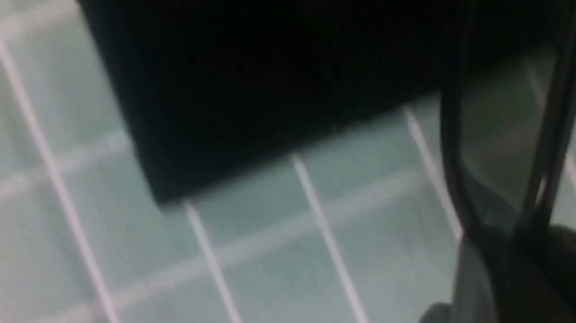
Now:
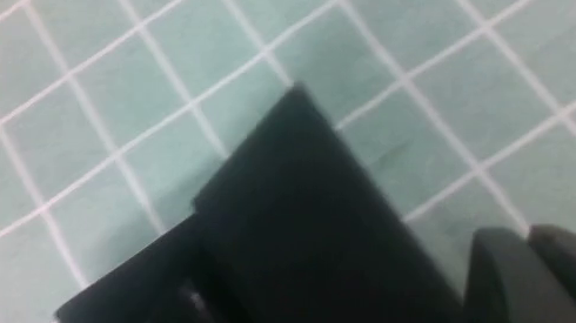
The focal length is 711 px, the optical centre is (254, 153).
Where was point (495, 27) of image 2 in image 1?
out of view
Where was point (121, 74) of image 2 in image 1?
out of view
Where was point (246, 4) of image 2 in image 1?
out of view
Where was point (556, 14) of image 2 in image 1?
out of view
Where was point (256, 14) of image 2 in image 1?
out of view
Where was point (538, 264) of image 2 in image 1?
on the gripper
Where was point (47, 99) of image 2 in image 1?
out of view
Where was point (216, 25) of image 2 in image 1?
out of view
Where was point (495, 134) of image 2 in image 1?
out of view
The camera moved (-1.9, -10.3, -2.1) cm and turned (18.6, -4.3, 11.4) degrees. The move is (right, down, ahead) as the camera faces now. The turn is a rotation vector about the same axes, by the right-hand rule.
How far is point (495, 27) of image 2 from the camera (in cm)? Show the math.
Match in image 1: out of view, so can't triangulate
Estimated depth ~ 33.6 cm
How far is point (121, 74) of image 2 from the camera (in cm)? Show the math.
Match in image 1: out of view, so can't triangulate
Estimated depth ~ 37.3 cm
